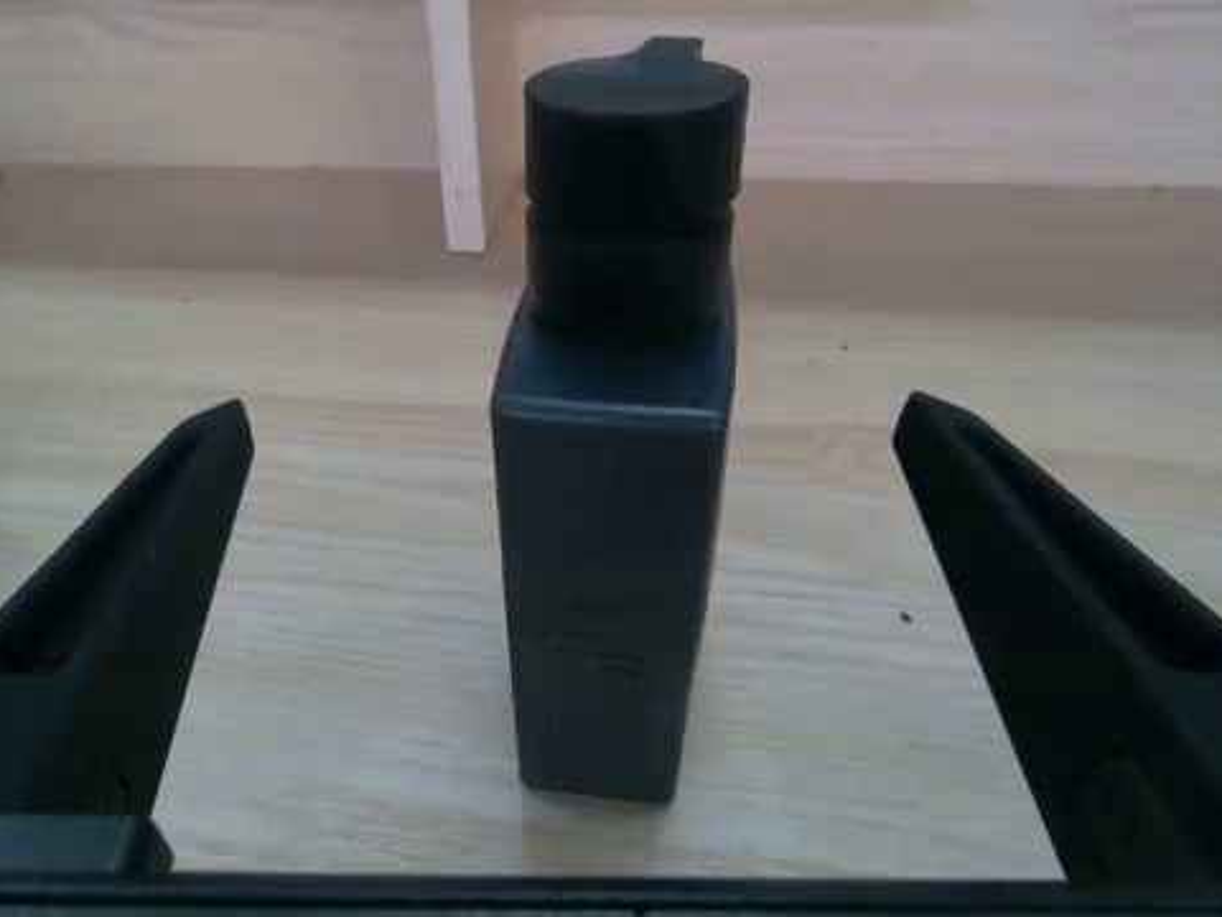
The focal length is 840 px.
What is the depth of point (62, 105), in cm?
47.9
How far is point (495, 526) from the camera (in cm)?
23.8
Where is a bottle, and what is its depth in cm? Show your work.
Location: (614, 380)
Edges: (492, 401), (727, 427)
Size in the image = sqrt((727 - 492)^2 + (427 - 401)^2) = 236 px
Real size ≈ 3.1 cm
Depth = focal length * real size / size in the image = 840 * 3.1 / 236 = 11.0 cm
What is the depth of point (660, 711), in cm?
15.0
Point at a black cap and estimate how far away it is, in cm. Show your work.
Location: (637, 115)
Edges: (528, 135), (742, 135)
Size in the image = 742 - 528 = 214 px
Real size ≈ 2.7 cm
Depth = focal length * real size / size in the image = 840 * 2.7 / 214 = 10.6 cm
